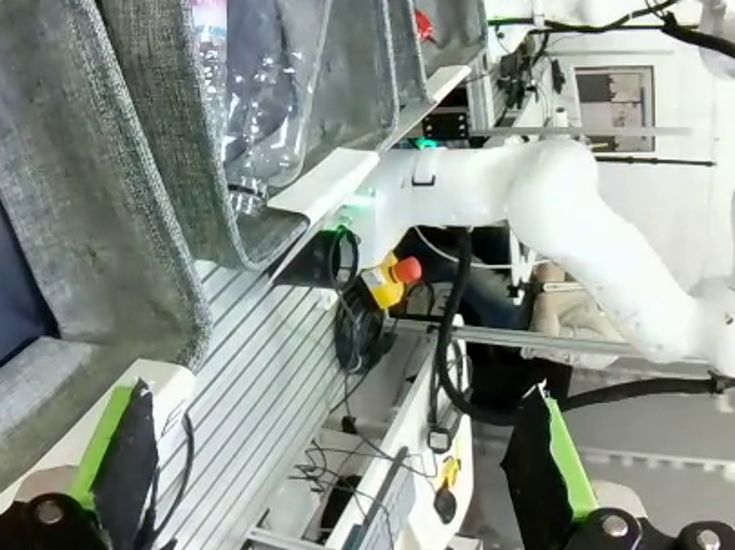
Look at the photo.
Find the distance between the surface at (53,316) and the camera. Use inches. 14.3 in from the camera.
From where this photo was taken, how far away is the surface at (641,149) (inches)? Depth: 109.5 in.
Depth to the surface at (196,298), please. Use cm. The surface at (196,298) sits about 34.0 cm away.
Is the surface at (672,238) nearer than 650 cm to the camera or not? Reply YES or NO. YES
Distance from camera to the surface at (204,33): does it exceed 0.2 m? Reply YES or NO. YES
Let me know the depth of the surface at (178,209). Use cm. Roughly 40.6 cm.
